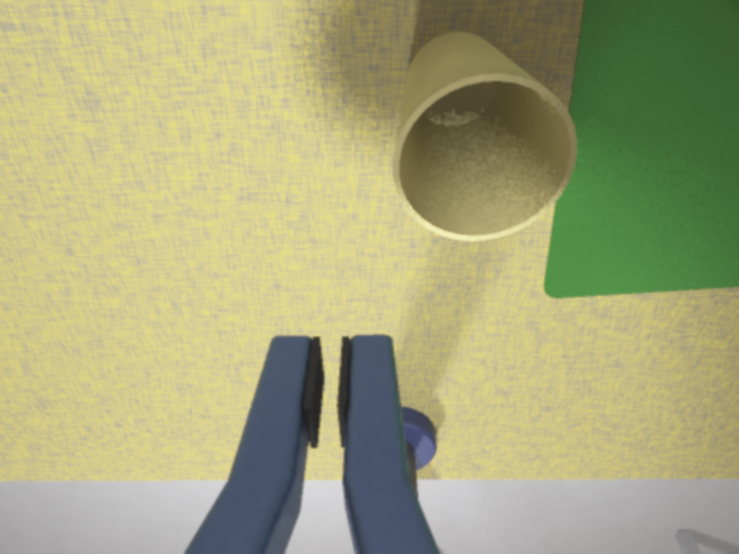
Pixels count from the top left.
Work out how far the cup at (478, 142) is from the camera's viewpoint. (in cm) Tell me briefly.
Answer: Roughly 33.9 centimetres from the viewpoint.
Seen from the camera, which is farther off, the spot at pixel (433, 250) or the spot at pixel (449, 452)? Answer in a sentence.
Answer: My answer is the spot at pixel (449, 452).
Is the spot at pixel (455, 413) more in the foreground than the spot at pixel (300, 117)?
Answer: no
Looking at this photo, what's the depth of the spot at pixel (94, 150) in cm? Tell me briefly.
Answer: 37.3 centimetres or so.
